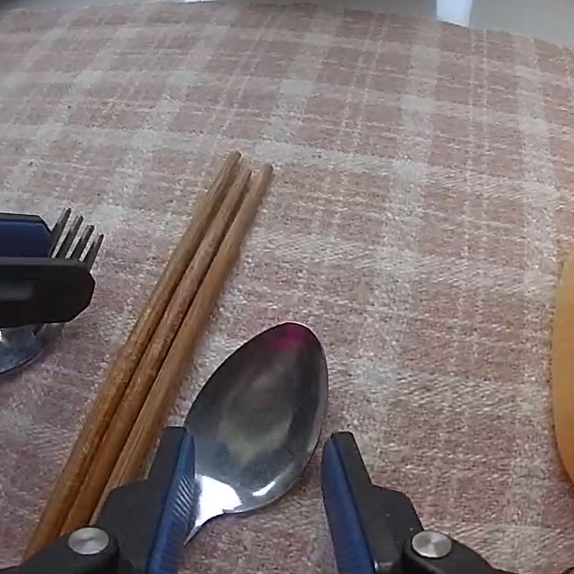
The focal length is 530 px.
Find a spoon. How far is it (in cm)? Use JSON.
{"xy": [257, 413], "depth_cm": 12.9}
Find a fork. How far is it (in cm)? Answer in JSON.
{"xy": [9, 351], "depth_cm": 15.6}
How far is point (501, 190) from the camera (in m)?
0.167
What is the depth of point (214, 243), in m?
0.166
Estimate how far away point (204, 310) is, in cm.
15.4
